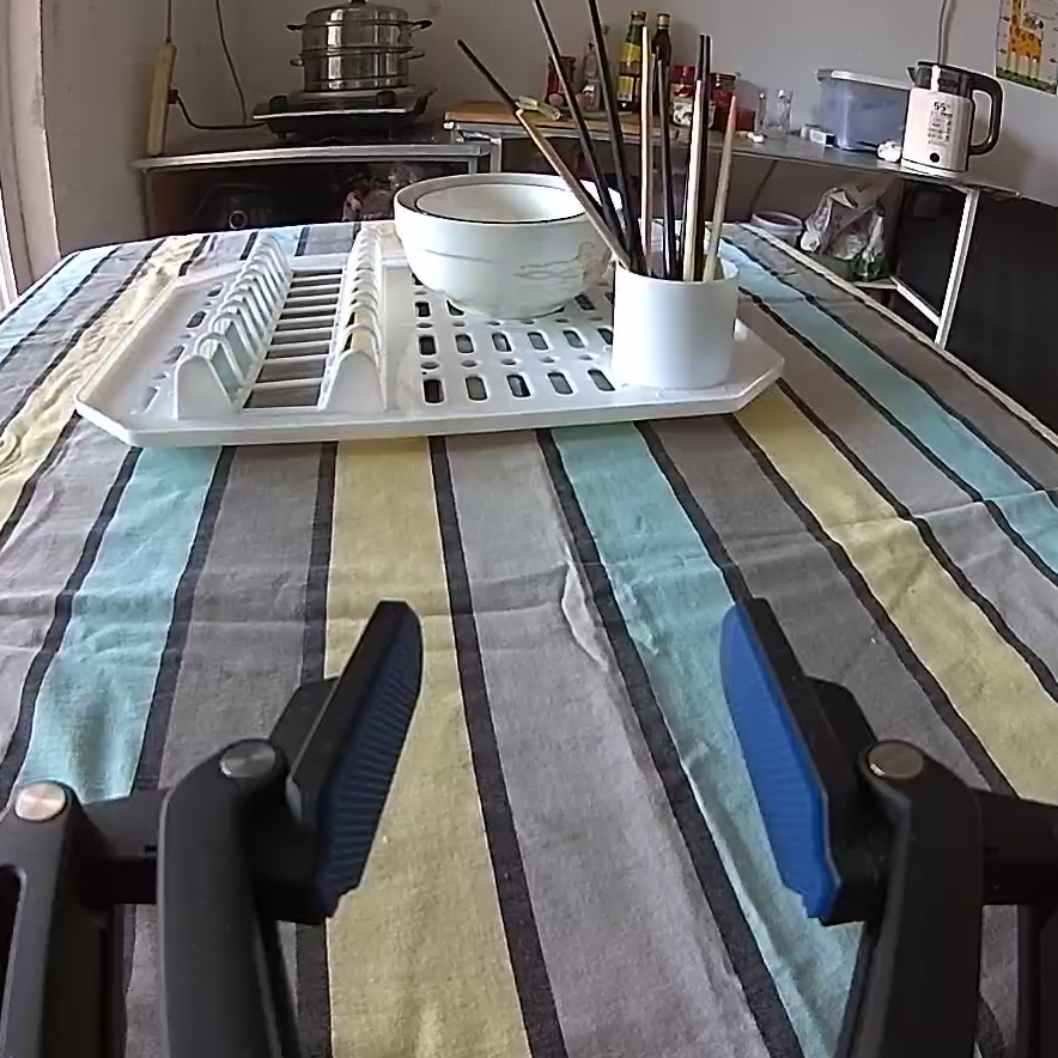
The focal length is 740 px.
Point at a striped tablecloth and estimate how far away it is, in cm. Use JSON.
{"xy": [460, 563], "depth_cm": 27.3}
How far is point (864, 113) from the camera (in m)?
1.469
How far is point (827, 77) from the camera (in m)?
1.491
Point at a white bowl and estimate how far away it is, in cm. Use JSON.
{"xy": [496, 251], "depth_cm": 42.3}
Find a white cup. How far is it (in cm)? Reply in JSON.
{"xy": [675, 323], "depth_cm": 37.1}
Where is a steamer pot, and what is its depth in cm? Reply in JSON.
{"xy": [354, 54], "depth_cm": 131.4}
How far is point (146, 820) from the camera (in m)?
0.066
